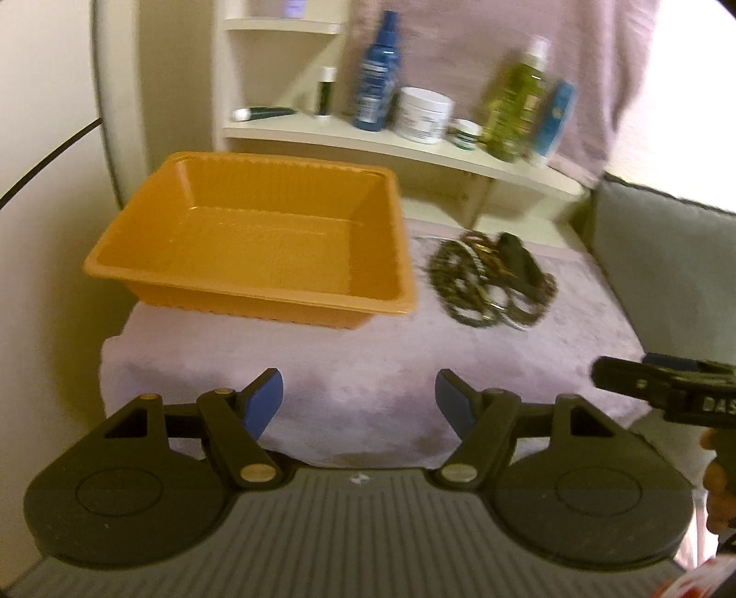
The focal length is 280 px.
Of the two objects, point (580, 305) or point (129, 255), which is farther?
point (580, 305)

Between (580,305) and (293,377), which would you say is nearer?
(293,377)

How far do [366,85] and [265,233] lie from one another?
233mm

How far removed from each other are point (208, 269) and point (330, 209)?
0.571 feet

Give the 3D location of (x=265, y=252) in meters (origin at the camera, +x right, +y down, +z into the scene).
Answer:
(-0.122, -0.056, 0.337)

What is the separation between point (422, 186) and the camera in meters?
0.461

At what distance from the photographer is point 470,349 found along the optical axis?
29.4 centimetres

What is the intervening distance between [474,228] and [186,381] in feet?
1.438

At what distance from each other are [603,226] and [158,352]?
0.668 m

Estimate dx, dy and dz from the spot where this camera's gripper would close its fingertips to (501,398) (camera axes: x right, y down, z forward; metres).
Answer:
(0.043, -0.003, -0.045)

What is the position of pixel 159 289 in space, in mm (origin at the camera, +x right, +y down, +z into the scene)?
(-200, -10, 236)

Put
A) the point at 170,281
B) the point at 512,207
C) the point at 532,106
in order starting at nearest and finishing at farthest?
the point at 170,281 < the point at 532,106 < the point at 512,207

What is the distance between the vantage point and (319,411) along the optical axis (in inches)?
9.04

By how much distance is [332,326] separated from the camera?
0.932ft

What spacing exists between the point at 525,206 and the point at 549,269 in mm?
125

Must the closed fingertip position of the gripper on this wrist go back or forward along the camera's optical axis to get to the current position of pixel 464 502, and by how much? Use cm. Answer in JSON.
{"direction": "back", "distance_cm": 8.6}

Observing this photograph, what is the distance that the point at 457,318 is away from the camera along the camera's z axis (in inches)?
12.49

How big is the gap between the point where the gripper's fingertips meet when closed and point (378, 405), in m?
0.124

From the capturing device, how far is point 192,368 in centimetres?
22.9

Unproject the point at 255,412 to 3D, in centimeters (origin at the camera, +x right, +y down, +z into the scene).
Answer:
(-3.7, 3.8, 8.9)

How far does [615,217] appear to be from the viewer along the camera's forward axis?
374 millimetres

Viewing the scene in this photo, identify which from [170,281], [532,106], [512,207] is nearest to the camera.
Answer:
[170,281]

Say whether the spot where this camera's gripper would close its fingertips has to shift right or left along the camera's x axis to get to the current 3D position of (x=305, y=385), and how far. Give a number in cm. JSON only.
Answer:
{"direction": "left", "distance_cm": 5.2}

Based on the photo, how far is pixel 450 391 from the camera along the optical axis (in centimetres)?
10.8

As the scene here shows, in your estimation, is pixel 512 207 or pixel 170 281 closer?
pixel 170 281

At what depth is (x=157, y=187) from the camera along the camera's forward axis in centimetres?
28.9

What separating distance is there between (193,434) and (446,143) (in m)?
0.427
